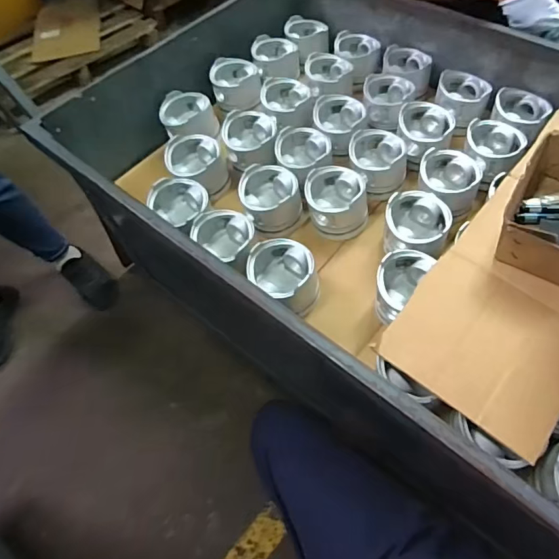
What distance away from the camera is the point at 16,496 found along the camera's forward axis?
112.1cm

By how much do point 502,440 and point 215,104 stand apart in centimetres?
84.2

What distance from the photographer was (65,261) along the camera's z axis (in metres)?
1.40

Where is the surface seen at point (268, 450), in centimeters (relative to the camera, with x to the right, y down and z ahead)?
(-1.2, 23.4, 66.7)

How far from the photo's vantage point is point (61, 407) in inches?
50.25

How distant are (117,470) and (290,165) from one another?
852 millimetres

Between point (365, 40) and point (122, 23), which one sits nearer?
point (365, 40)

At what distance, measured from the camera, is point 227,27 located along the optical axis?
100.1cm

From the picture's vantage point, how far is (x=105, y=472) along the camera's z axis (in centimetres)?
118.5

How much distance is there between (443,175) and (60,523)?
3.581ft

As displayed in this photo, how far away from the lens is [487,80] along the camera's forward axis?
2.824ft

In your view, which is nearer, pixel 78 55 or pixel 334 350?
pixel 334 350

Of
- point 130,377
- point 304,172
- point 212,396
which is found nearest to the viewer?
point 304,172

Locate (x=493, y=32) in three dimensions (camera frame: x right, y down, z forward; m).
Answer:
(0.421, -0.489, 0.821)

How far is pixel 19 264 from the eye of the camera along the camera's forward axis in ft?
4.58

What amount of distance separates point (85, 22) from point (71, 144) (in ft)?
4.75

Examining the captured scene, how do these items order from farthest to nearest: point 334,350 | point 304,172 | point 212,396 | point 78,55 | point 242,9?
point 78,55 > point 212,396 > point 242,9 > point 304,172 > point 334,350

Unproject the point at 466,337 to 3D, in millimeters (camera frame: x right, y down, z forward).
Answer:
(252, 76, 598)

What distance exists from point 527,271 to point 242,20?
0.84 m

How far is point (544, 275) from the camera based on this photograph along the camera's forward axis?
1.921 feet

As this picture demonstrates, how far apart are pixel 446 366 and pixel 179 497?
0.78 m

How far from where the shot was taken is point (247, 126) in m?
0.93
